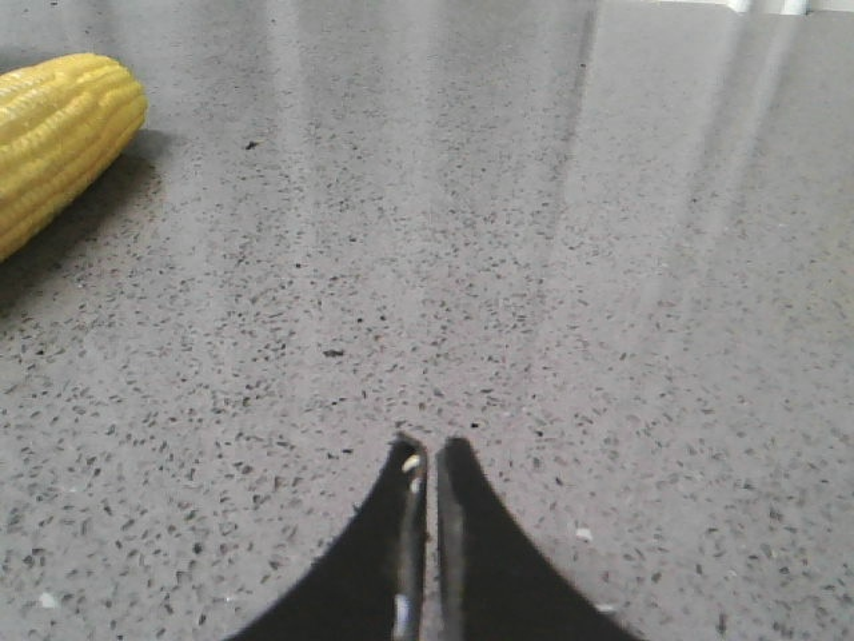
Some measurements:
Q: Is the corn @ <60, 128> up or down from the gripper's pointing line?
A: up
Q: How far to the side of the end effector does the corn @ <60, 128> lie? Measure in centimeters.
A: left by 13.1
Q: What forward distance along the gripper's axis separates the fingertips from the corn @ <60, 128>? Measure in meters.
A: 0.146
